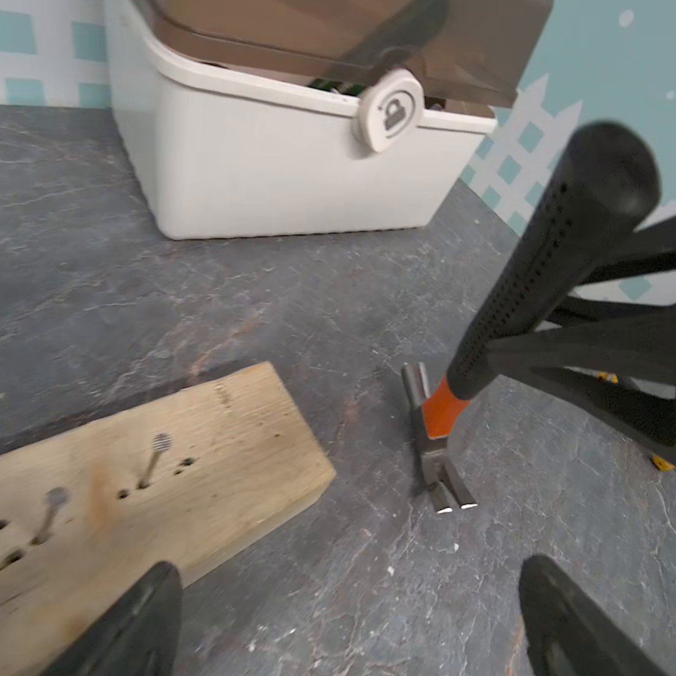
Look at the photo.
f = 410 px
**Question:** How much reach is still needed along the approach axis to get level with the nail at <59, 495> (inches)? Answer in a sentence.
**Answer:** Only counting the approach direction, the nail at <59, 495> is forward of the fingertip plane by 2.7 in.

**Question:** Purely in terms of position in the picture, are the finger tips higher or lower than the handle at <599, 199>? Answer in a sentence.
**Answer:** In the picture, the finger tips appear lower than the handle at <599, 199>.

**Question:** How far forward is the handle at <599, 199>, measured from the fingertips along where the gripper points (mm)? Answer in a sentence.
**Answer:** Projected onto the approach axis, the distance from the fingertips to the handle at <599, 199> comes to 45 mm.

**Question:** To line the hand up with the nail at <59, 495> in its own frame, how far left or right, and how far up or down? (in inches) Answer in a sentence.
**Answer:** The in-plane displacement from the gripper axis to the nail at <59, 495> amounts to 4.9 in to the left and 1.7 in down.

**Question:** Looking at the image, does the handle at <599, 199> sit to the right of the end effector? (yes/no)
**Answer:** yes

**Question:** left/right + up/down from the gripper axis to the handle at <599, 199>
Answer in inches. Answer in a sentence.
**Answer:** The in-plane displacement from the gripper axis to the handle at <599, 199> amounts to 2.4 in to the right and 2.9 in up.

